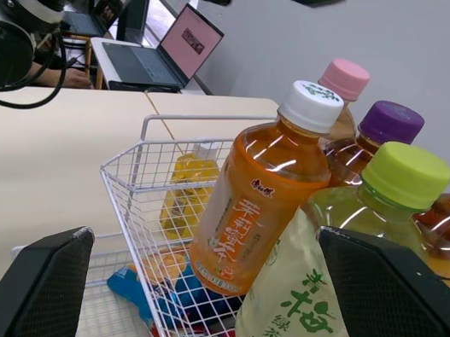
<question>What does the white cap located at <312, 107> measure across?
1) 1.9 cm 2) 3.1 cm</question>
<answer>2)</answer>
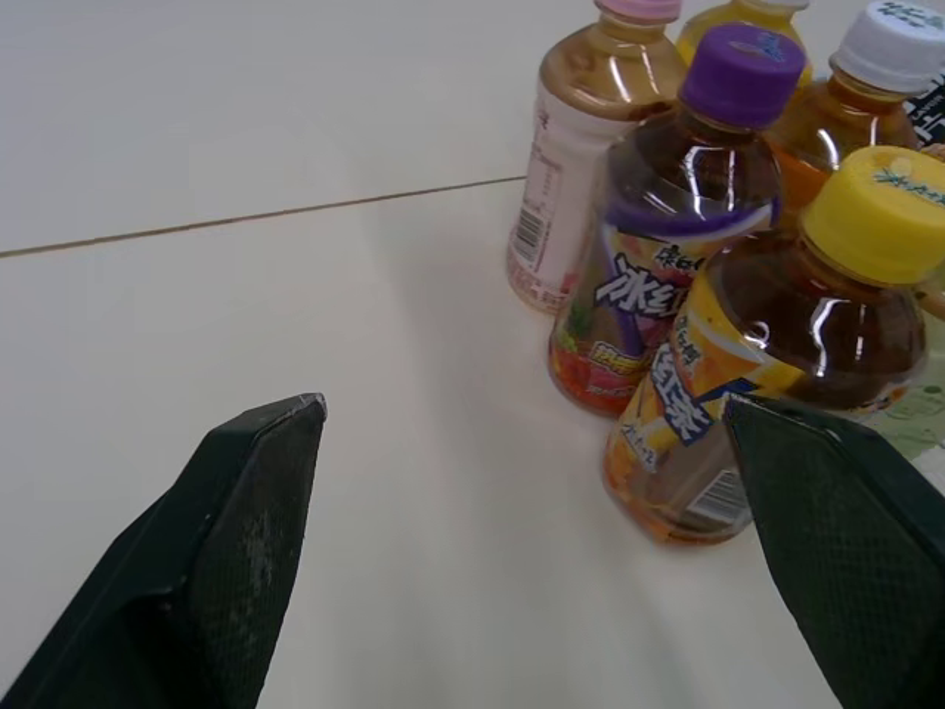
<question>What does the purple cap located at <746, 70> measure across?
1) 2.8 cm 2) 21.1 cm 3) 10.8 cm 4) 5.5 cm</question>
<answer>1)</answer>
